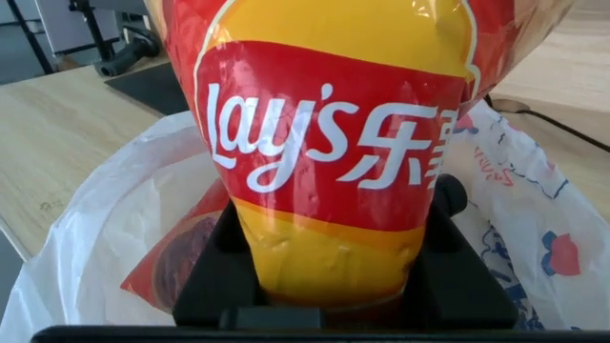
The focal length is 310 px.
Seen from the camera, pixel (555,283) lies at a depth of 15.9 cm.
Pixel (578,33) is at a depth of 35.8 cm.
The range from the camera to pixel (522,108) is 40.8 cm.
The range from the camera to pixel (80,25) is 88.2 cm.
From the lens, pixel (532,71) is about 40.0 cm away.
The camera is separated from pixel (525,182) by 20.3 cm.
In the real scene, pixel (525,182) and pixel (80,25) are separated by 111.1 cm, point to point.
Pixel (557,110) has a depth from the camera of 39.4 cm.
